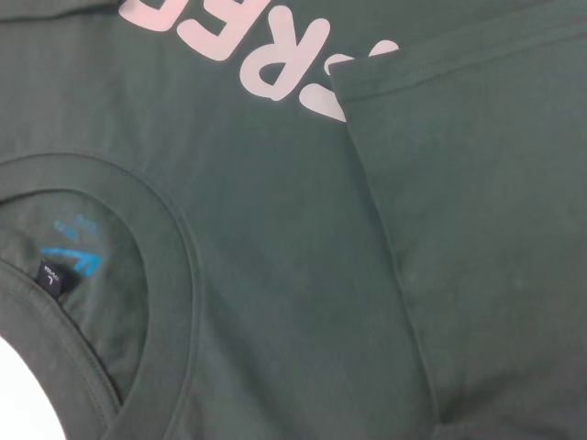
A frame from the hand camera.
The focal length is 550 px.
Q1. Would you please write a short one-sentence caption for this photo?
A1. A close-up of a dark green shirt with pale pink lettering.

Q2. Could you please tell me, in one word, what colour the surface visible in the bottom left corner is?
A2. White

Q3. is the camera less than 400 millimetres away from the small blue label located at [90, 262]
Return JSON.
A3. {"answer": true}

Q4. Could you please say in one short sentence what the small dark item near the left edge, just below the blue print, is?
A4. It is a small clothing tag.

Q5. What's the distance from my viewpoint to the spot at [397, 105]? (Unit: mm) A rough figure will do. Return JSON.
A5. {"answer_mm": 263}

